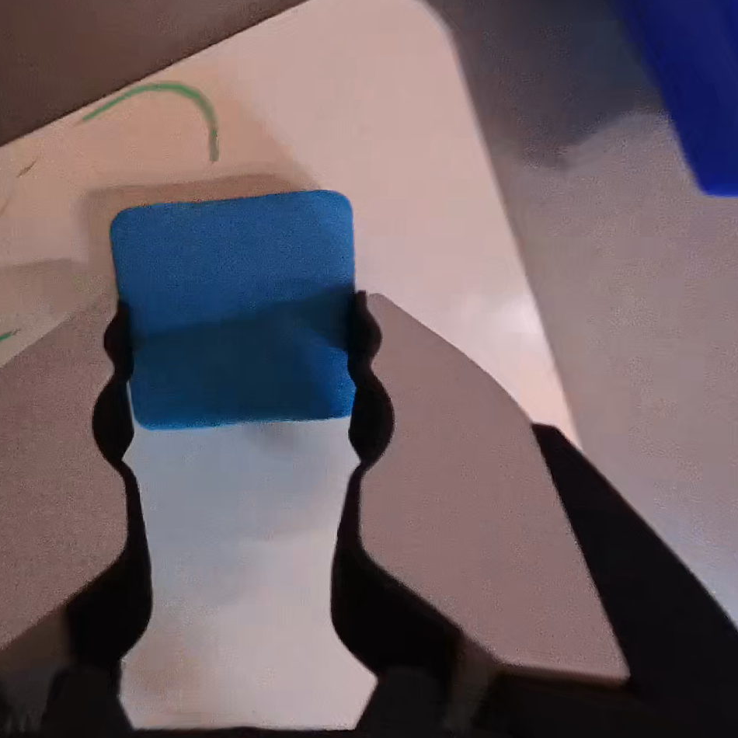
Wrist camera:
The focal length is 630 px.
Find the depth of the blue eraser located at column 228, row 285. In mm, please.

128 millimetres

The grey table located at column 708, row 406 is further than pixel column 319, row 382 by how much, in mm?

42 millimetres

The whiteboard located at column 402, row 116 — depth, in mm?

145 millimetres

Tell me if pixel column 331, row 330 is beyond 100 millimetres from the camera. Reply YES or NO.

YES

